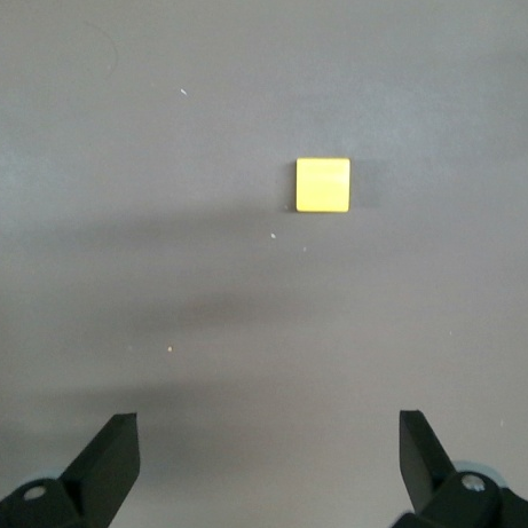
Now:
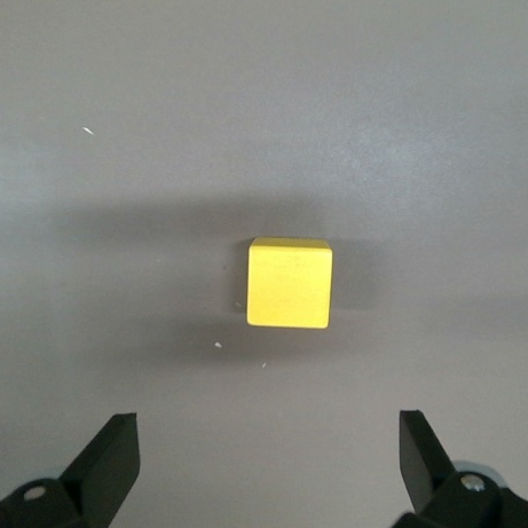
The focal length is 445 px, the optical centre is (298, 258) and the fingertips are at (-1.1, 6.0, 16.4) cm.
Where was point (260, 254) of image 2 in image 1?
[304, 164]
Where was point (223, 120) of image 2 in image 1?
[273, 81]
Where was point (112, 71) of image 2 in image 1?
[199, 51]
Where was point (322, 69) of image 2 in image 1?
[338, 43]
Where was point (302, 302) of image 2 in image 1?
[332, 194]
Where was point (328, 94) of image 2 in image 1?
[342, 60]
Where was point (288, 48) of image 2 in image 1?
[314, 30]
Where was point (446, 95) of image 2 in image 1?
[421, 58]
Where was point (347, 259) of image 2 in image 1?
[359, 173]
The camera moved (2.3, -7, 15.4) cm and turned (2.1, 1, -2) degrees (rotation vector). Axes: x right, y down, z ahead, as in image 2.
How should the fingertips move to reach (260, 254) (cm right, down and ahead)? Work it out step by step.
In image 1: (304, 164)
Lens distortion: small
Without the rotation = (304, 164) rotated by (-2.1, -1, 2) degrees = (299, 181)
Shift in y = 181 − 254 = -73 px
Pixels from centre = 181 − 258 = -77 px
Depth = (focal length × move down − pixels from centre × move ahead) ÷ shift = (445 × (-7) − (-77) × 15.4) ÷ (-73) = (-3115 − (-1185.8)) ÷ (-73) = -1929.2 ÷ (-73) = 26.4 cm
Right of the camera = (x − centre x) × depth ÷ focal length = (260 − 298) × 26.4 ÷ 445 = -2.3 cm
Down from the camera = (y − centre y) × depth ÷ focal length = (254 − 258) × 26.4 ÷ 445 = -0.2 cm
From the fingertips = (right, down, depth) − fingertips = (-2.3, -0.2, 26.4) − (-1.1, 6.0, 16.4) = (-1.2, -6.2, 10.0) cm
Would the fingertips close on that exact spot? no
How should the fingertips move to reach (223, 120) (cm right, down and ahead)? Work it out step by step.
In image 1: (273, 81)
Lens distortion: small
Without the rotation = (273, 81) rotated by (-2.1, -1, 2) degrees = (271, 99)
Shift in x = 271 − 223 = 48 px
Pixels from centre = 271 − 298 = -27 px
Depth = (focal length × move right − pixels from centre × move ahead) ÷ shift = (445 × 2.3 − (-27) × 15.4) ÷ 48 = (1023.5 − (-415.8)) ÷ 48 = 1439.3 ÷ 48 = 30.0 cm
Right of the camera = (x − centre x) × depth ÷ focal length = (223 − 298) × 30.0 ÷ 445 = -5.1 cm
Down from the camera = (y − centre y) × depth ÷ focal length = (120 − 258) × 30.0 ÷ 445 = -9.3 cm
From the fingertips = (right, down, depth) − fingertips = (-5.1, -9.3, 30.0) − (-1.1, 6.0, 16.4) = (-4.0, -15.3, 13.6) cm
Would the fingertips close on that exact spot? no
